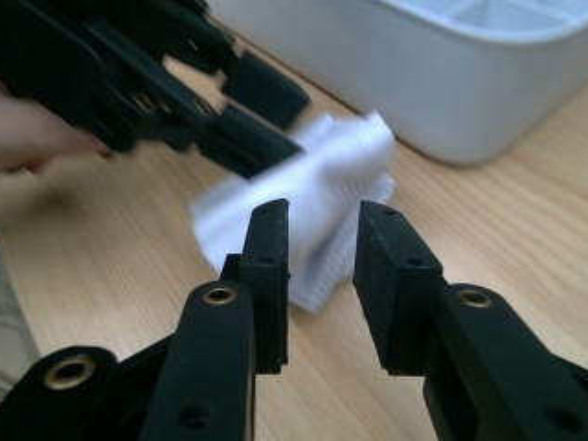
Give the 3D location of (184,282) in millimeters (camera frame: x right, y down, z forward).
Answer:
(-53, 30, 195)

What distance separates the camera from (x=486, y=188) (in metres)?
0.213

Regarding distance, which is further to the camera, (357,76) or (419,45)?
(357,76)

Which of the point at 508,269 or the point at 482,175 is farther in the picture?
the point at 482,175

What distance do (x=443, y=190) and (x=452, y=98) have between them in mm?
50

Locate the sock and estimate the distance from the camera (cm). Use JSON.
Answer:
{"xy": [315, 184], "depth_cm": 14.9}

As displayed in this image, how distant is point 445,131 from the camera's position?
0.204 m

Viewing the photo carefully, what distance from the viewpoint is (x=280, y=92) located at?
0.184m

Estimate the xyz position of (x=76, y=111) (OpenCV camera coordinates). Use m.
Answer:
(-0.072, -0.036, 0.131)

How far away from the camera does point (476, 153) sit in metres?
0.212

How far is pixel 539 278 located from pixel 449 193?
2.31 inches

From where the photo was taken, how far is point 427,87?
7.55 inches

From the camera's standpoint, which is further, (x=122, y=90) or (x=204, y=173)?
(x=204, y=173)

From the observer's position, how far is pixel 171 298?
190mm

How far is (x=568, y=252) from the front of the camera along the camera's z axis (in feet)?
0.621

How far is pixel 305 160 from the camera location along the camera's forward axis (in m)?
0.148

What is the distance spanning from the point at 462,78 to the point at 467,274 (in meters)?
0.089

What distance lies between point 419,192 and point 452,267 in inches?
1.82
